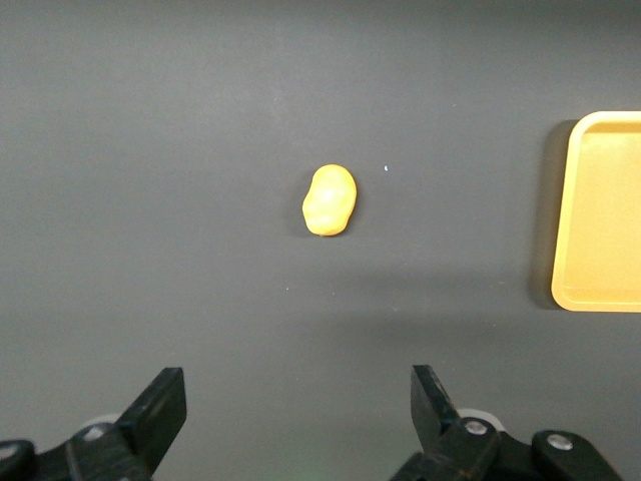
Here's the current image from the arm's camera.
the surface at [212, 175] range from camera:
54.4 cm.
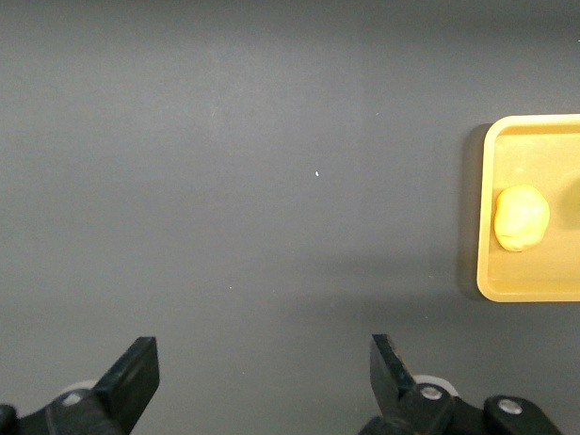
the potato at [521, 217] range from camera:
48.6 cm.
